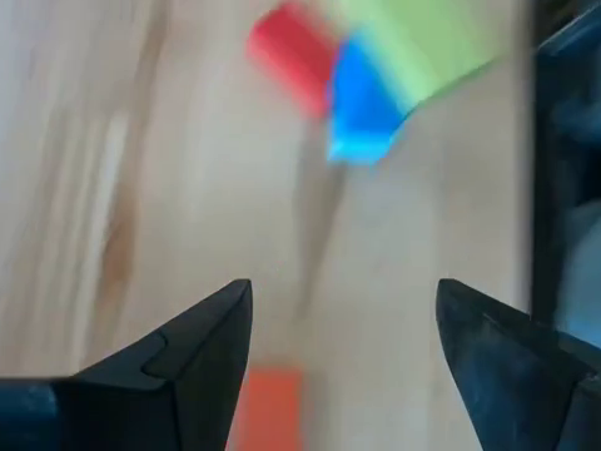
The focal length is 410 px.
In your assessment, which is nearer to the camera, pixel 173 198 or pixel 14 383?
pixel 14 383

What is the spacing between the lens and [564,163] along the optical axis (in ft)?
0.782

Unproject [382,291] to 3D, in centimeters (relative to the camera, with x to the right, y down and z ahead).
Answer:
(4.5, 3.6, 21.9)

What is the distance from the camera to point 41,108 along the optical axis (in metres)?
0.219

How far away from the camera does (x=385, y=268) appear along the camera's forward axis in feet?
0.727

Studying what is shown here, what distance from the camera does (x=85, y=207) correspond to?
0.697 feet

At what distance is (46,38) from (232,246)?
0.504 ft

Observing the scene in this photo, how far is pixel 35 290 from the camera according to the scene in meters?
0.204

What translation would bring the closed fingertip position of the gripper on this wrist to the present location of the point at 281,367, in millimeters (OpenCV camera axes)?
(-23, 53, 98)

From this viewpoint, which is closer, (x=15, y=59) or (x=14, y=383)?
(x=14, y=383)

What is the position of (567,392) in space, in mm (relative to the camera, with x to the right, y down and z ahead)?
(40, 25, 59)

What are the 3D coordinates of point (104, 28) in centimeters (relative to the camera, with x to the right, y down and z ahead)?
(-10.9, -11.0, 22.9)

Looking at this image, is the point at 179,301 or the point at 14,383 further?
the point at 179,301

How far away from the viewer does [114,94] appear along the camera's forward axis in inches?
8.79

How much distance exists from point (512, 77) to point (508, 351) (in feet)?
0.751

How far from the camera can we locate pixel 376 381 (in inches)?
8.33

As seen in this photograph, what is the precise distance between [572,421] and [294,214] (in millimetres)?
173

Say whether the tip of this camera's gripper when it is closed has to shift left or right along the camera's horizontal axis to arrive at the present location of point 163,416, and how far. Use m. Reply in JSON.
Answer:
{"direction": "left", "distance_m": 0.032}

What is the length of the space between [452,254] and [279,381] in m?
0.116

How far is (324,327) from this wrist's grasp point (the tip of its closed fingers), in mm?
110

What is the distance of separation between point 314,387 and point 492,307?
5.65 inches

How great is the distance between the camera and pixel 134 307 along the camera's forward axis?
0.207 m

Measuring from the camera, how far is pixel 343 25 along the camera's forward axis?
24.2 centimetres

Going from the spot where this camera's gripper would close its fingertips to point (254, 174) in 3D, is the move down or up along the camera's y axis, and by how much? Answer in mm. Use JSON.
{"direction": "up", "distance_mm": 48}

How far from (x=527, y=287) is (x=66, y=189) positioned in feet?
0.845
